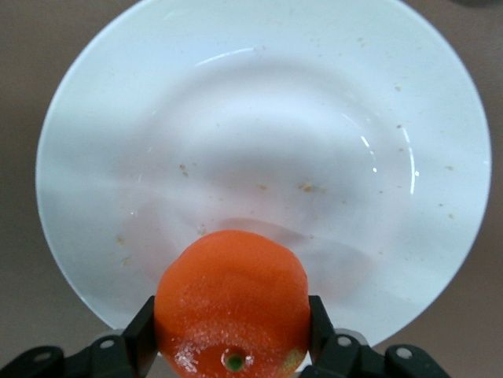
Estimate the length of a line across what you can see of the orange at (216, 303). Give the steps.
Actual span ≈ 6.8 cm
Opposite edges: (154, 303), (308, 303)
Span in pixels = 308 - 154 = 154 px
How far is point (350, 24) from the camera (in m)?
0.129
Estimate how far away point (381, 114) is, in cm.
14.9
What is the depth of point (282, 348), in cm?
12.1
